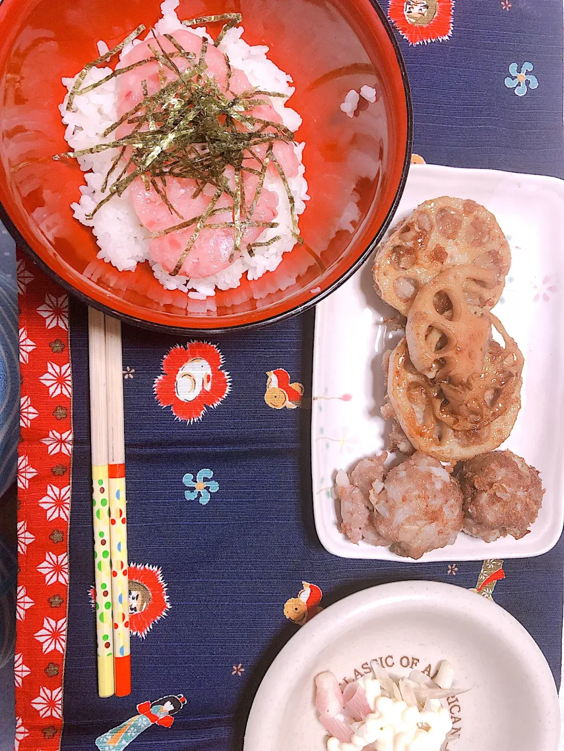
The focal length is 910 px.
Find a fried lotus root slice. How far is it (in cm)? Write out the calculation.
Position in the image: (440, 250)
Opposite edges: (372, 273), (500, 230)
Span in the image = √((500 - 372)² + (273 - 230)²) = 135 px
Real span ≈ 6.0 cm
Depth = focal length × real span / span in the image = 910 × 6.0 / 135 = 40.4 cm
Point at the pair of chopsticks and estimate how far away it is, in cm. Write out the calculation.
Position in the image: (109, 506)
Opposite edges: (103, 314), (118, 695)
Span in the image = √((118 - 103)² + (695 - 314)²) = 381 px
Real span ≈ 17.2 cm
Depth = focal length × real span / span in the image = 910 × 17.2 / 381 = 41.1 cm
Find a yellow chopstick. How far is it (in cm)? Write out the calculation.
Position in the image: (100, 503)
Opposite edges: (91, 308), (106, 695)
Span in the image = √((106 - 91)² + (695 - 308)²) = 387 px
Real span ≈ 17.5 cm
Depth = focal length × real span / span in the image = 910 × 17.5 / 387 = 41.1 cm
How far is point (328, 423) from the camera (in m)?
0.415
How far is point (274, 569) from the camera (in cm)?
42.9
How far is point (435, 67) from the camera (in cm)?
42.5
